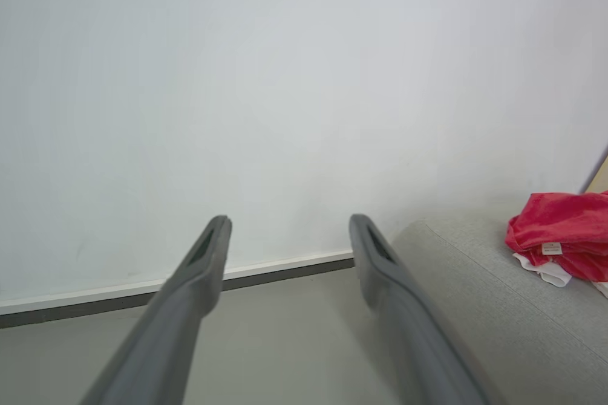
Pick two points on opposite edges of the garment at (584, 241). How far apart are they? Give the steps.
Actual size ≈ 13.0 cm
Opposite edges: (582, 194), (587, 280)
Size in pixels = √((587 - 582)² + (280 - 194)²) = 86 px
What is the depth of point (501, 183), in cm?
105.1
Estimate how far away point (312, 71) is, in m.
0.586
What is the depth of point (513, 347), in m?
0.417
